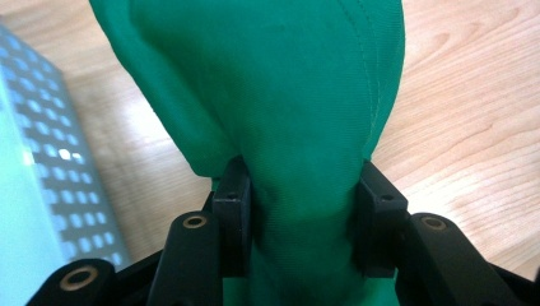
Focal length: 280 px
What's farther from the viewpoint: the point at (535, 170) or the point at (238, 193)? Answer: the point at (535, 170)
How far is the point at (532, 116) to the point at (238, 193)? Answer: about 31.4 cm
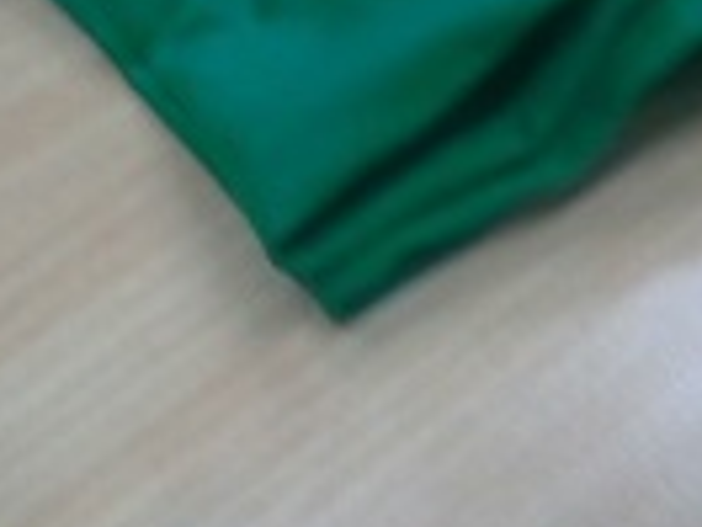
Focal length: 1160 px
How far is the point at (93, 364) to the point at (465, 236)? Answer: about 5.6 cm
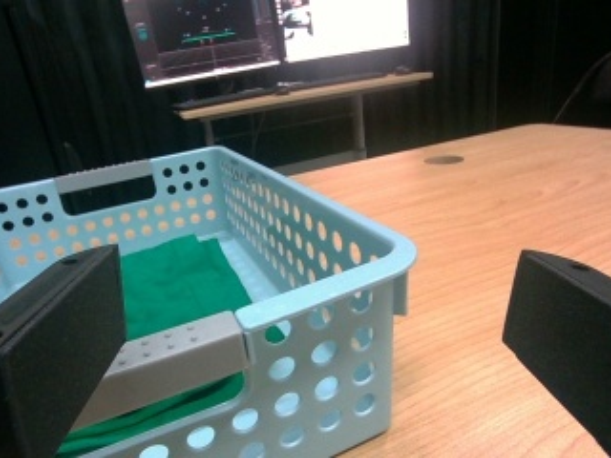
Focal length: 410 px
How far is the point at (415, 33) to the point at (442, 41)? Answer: about 13.9 cm
